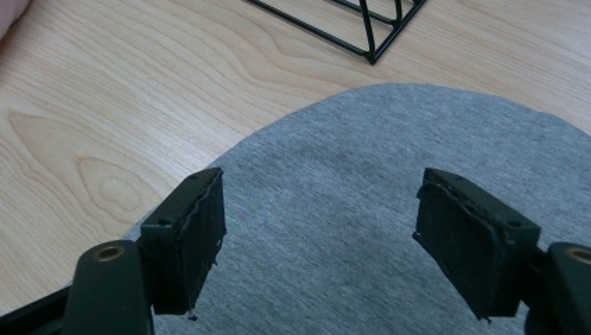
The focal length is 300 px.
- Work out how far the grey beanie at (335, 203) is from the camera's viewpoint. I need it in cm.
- roughly 13.9 cm
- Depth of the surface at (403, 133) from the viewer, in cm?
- roughly 15.3 cm
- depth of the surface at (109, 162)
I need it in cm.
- roughly 15.5 cm
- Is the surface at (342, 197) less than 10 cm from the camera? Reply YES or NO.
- NO
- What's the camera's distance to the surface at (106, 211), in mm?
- roughly 143 mm
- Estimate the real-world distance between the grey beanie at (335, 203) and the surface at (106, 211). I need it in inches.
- roughly 4.3 in
